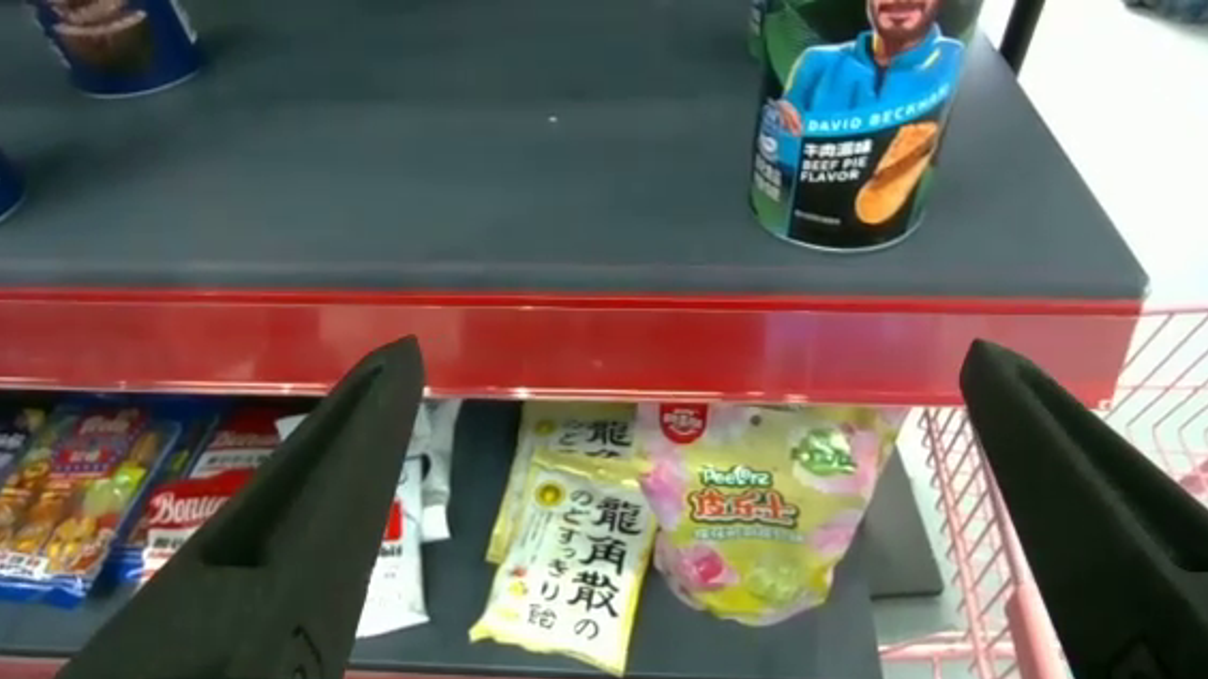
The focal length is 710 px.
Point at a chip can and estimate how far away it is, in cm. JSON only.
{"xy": [864, 56], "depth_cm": 20.4}
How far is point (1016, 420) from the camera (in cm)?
11.1
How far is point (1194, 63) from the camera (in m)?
2.556
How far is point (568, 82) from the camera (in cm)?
36.4
